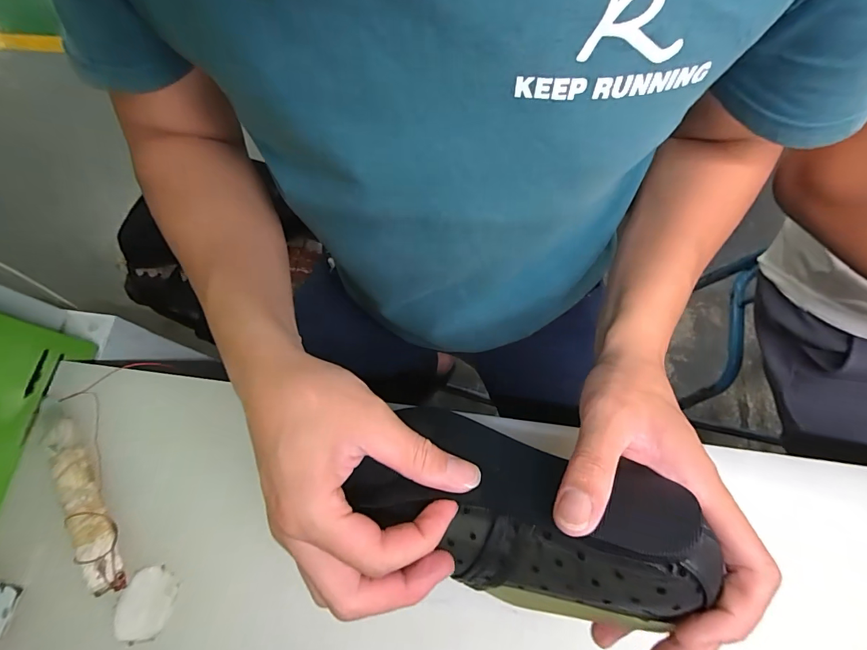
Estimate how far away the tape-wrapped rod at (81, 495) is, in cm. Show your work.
Edge pixels: (59, 418), (108, 592)
True size ≈ 14.1 cm
Size in the image = √((108 − 59)² + (592 − 418)²) = 181 px
Focal length ≈ 410 px
Depth = focal length × true size / size in the image = 410 × 14.1 / 181 = 31.9 cm
